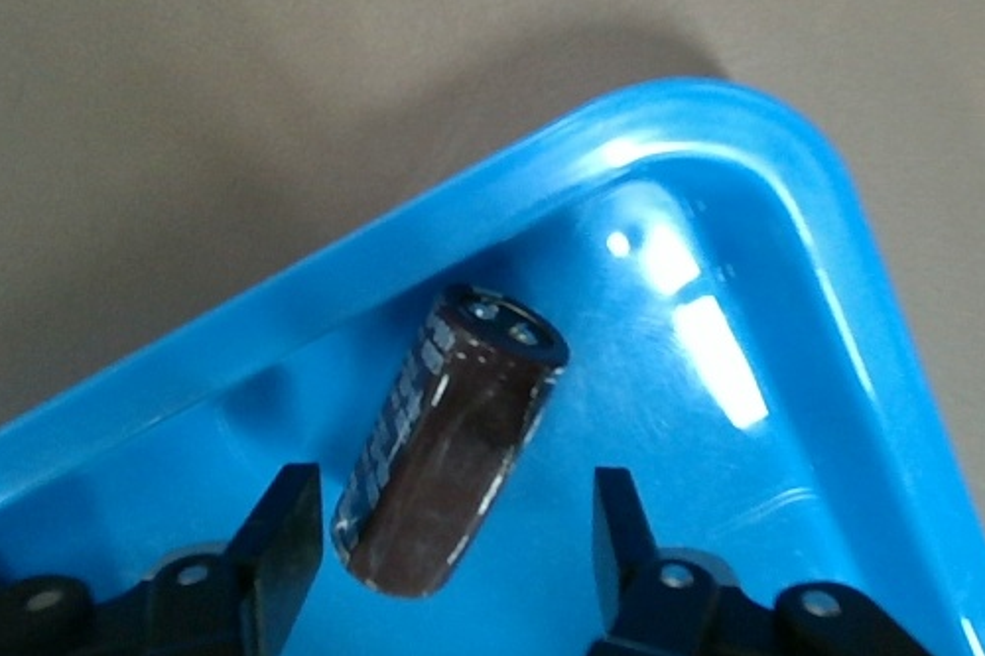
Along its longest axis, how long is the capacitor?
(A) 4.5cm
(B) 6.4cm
B
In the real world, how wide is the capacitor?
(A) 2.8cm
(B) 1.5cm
A
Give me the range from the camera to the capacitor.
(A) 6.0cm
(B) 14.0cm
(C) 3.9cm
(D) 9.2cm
B
